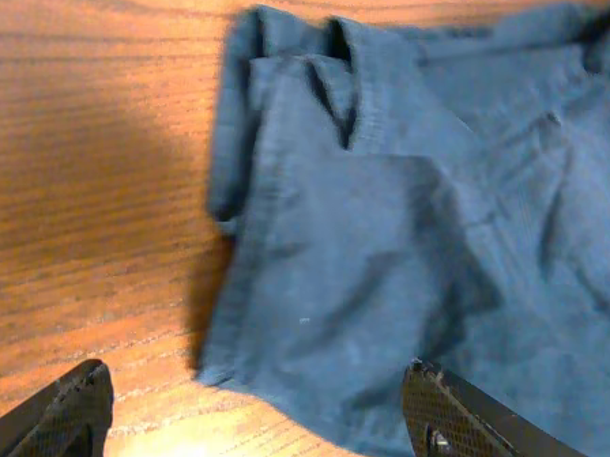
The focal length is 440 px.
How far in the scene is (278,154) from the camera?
23.0 centimetres

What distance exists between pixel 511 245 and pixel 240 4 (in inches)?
8.71

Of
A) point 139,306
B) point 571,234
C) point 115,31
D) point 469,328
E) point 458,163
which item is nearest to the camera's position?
point 139,306

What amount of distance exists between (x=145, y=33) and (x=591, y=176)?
0.315 meters

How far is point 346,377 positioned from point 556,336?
0.143 metres

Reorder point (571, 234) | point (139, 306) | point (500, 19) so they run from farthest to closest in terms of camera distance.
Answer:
1. point (500, 19)
2. point (571, 234)
3. point (139, 306)

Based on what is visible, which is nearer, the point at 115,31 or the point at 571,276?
the point at 115,31

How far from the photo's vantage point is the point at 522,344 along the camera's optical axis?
0.873 feet

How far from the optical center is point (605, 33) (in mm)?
377

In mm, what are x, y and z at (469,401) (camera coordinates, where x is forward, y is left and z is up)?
(73, -26, -28)

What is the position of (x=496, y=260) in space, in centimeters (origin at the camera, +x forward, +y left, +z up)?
(27.2, -11.1, -1.9)

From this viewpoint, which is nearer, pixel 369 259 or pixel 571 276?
pixel 369 259

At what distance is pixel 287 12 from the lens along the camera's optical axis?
26.5cm

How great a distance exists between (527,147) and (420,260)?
13.1cm

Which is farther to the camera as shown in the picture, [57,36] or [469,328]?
[469,328]

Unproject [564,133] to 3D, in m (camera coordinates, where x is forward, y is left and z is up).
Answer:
(0.335, -0.185, 0.068)

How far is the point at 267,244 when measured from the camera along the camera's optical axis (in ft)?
0.720

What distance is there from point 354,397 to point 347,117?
15.0 cm

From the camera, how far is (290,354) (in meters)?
0.212

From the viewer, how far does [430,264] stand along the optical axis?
0.258 meters

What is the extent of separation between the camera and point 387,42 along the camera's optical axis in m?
0.273

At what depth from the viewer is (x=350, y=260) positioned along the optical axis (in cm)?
23.9

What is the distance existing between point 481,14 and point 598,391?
0.271 meters
